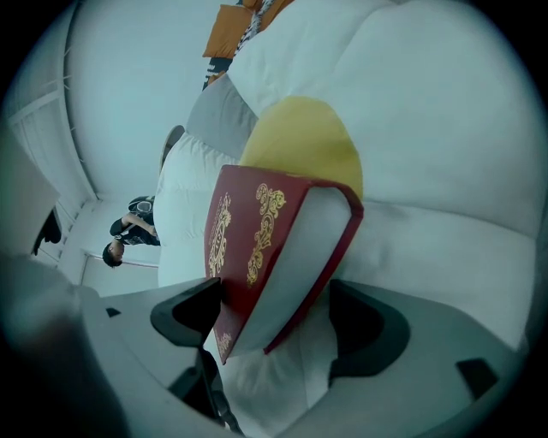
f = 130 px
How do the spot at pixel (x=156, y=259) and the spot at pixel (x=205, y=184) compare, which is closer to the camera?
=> the spot at pixel (x=205, y=184)
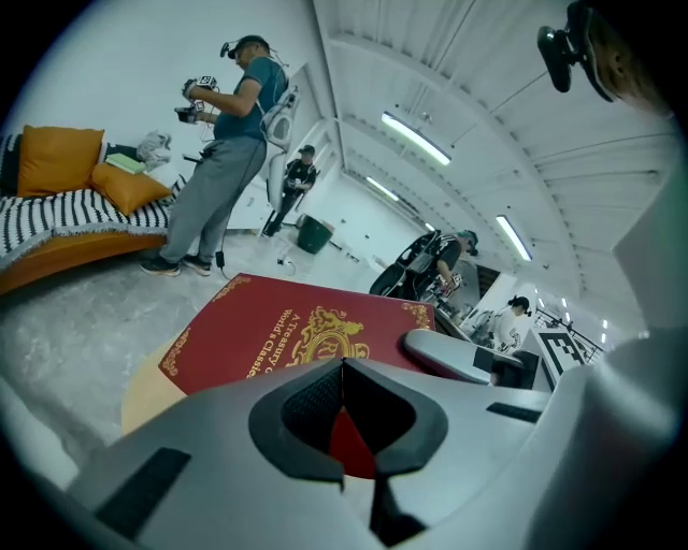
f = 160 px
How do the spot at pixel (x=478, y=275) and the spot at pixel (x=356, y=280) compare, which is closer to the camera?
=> the spot at pixel (x=356, y=280)
